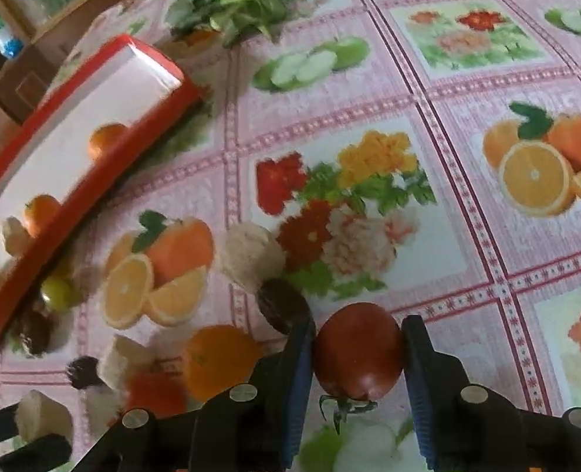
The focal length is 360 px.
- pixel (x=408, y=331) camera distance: 102 millimeters
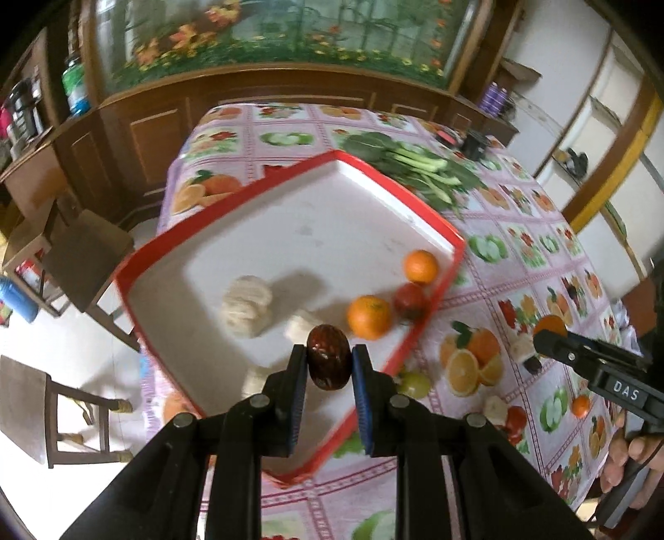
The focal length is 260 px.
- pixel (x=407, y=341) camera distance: 186 millimeters
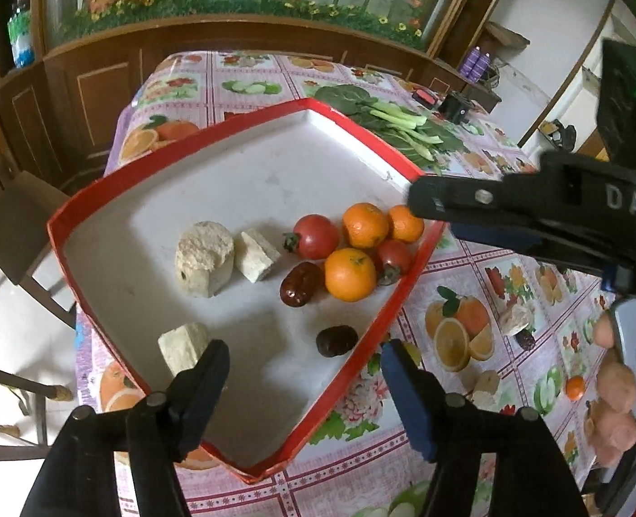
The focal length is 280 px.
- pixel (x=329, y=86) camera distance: 357 millimeters
